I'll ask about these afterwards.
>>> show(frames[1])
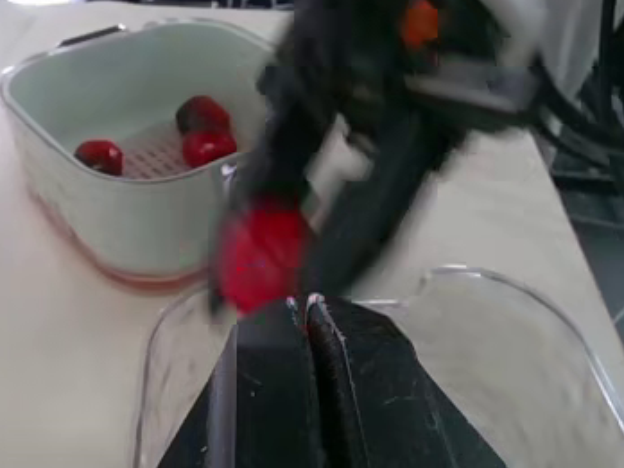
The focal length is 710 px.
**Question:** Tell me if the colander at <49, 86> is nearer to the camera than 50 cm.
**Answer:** Yes

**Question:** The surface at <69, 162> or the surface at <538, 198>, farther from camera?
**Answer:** The surface at <538, 198> sits farther back.

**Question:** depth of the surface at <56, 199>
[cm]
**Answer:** Somewhere near 34.2 cm.

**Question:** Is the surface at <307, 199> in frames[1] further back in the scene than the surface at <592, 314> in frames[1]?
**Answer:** No

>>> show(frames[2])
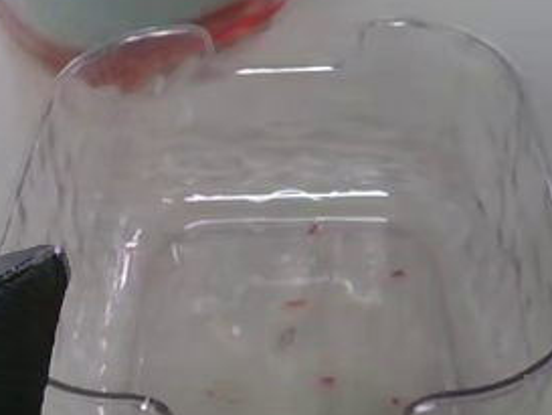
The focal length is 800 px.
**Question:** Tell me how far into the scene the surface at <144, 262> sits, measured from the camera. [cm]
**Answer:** Estimated at 29.4 cm.

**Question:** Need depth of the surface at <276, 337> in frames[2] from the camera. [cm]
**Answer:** 26.8 cm, roughly.

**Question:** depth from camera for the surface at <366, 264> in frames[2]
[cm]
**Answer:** Roughly 29.0 cm.

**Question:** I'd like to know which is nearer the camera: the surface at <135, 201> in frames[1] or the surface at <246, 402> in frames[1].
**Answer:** The surface at <246, 402> in frames[1], by the look of it.

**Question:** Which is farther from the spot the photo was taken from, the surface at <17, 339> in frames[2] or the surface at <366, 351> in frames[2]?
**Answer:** The surface at <366, 351> in frames[2], by depth.

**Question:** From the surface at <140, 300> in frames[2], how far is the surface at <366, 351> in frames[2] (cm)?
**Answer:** It's about 8.1 cm.

